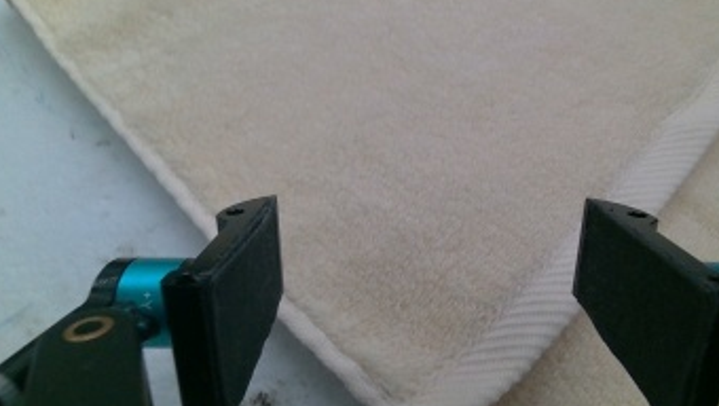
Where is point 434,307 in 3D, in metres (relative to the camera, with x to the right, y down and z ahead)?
(0.023, 0.032, 0.140)

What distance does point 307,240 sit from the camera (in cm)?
15.6

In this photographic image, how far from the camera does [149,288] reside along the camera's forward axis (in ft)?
0.257

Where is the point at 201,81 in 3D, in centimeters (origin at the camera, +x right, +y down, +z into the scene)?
(-6.8, -5.2, 20.2)

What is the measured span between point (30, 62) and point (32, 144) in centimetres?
5.4

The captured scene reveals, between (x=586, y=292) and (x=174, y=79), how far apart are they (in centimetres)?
18.3

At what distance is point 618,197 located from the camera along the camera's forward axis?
155mm

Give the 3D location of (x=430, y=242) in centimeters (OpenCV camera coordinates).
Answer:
(2.4, 1.3, 15.3)

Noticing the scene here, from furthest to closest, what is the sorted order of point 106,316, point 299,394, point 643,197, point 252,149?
point 252,149, point 643,197, point 299,394, point 106,316

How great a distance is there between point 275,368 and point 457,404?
56 mm

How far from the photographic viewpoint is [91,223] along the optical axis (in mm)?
165

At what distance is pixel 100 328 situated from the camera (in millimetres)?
67

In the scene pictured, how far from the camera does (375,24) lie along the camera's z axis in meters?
0.217

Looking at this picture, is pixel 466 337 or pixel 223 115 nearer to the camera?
pixel 466 337

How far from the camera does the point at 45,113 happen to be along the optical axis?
0.197 meters

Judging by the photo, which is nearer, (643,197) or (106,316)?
(106,316)

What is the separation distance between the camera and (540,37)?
0.676ft

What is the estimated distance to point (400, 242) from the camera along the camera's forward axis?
0.504 feet

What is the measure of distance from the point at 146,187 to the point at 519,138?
14.1cm

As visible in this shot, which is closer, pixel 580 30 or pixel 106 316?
pixel 106 316

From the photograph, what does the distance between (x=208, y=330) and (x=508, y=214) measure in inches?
4.54

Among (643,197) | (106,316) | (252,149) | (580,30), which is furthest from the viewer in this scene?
(580,30)

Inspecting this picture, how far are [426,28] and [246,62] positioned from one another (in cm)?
8.4
